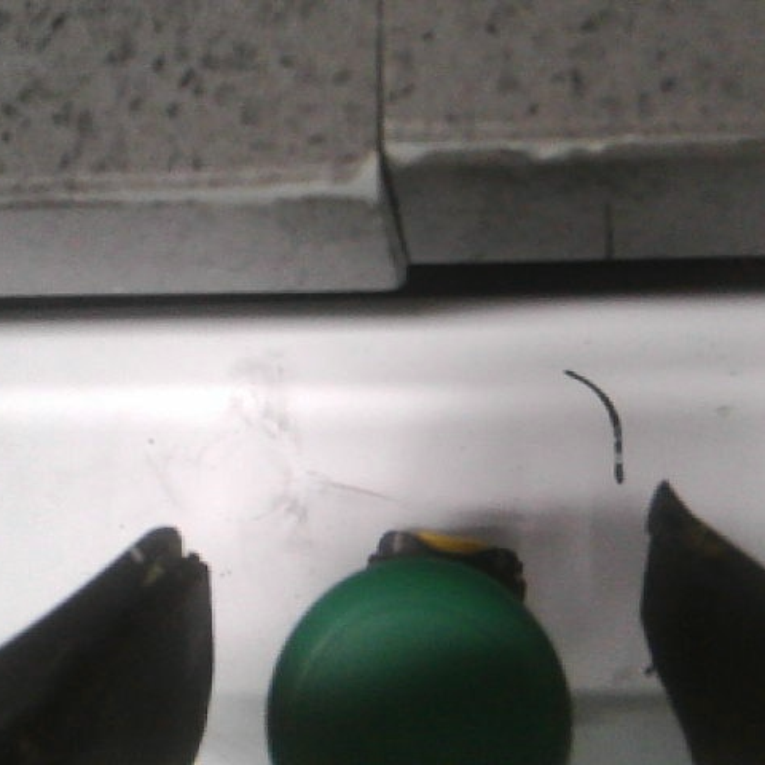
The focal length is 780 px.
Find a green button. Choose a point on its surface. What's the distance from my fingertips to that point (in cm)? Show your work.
Where the fingertips would meet: at (426, 579), depth: about 11.7 cm
Green button: at (419, 679), depth: about 9.9 cm
Forward = object depth - fingertip depth = 9.9 - 11.7 = -1.8 cm
Right of the fingertips: about -0.1 cm
Down from the fingertips: about 0.8 cm
Distance = sqrt(forward^2 + right^2 + down^2) = sqrt((-1.8)^2 + (-0.1)^2 + 0.8^2) = 2.0 cm
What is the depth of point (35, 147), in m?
0.099
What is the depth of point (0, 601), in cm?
18.3
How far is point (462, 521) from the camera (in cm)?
18.0
